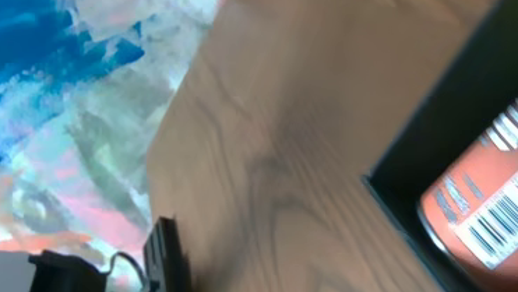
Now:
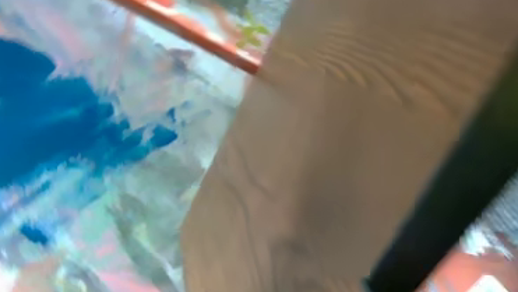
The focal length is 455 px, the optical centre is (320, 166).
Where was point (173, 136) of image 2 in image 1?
[140, 52]
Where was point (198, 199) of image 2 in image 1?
[167, 121]
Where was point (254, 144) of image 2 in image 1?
[229, 62]
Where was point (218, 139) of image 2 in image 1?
[188, 58]
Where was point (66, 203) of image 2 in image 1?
[21, 119]
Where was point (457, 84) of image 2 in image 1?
out of view
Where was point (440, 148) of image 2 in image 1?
[442, 55]
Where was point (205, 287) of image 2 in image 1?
[174, 208]
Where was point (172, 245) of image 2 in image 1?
[138, 169]
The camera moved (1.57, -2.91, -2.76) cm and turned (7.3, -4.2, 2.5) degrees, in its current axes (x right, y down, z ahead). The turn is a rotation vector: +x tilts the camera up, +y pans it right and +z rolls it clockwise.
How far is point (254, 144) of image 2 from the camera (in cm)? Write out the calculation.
Same point in image 1: (229, 62)
Lens distortion: small
Corrected for the turn = (229, 62) rotated by (-7.3, 4.2, -2.5) degrees = (262, 126)
Disparity in y = 126 − 144 = -18 px
Pixels from centre = 126 − 166 = -40 px
Depth = (focal length × move down − pixels from centre × move ahead) / disparity = (455 × (-2.91) − (-40) × (-2.76)) / (-18) = (-1324.05 − 110.4) / (-18) = -1434.45 / (-18) = 79.7 cm
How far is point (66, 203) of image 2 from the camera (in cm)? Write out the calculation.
Same point in image 1: (21, 119)
Lens distortion: small
Corrected for the turn = (21, 119) rotated by (-7.3, 4.2, -2.5) degrees = (67, 190)
Disparity in y = 190 − 203 = -13 px
Pixels from centre = 190 − 166 = 24 px
Depth = (focal length × move down − pixels from centre × move ahead) / disparity = (455 × (-2.91) − 24 × (-2.76)) / (-13) = (-1324.05 − (-66.24)) / (-13) = -1257.81 / (-13) = 96.8 cm
